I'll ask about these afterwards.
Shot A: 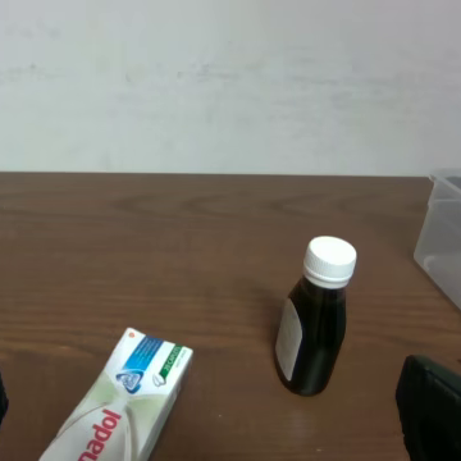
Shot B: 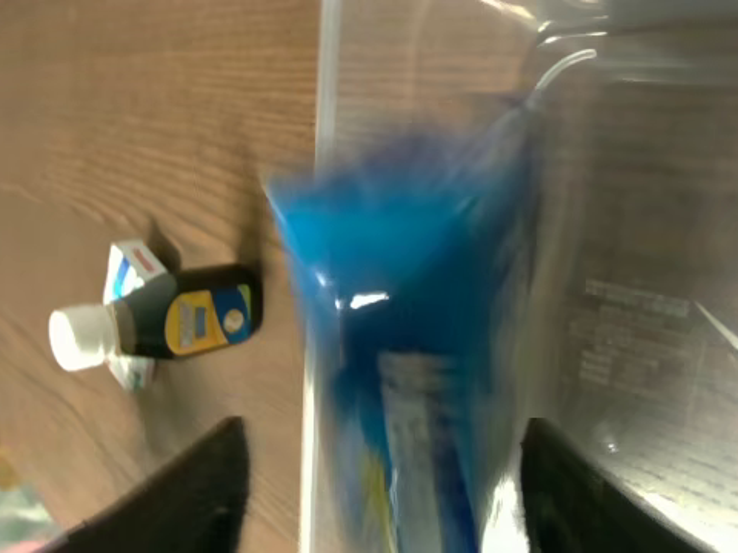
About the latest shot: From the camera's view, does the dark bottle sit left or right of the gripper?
left
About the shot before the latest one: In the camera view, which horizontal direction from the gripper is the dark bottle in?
right
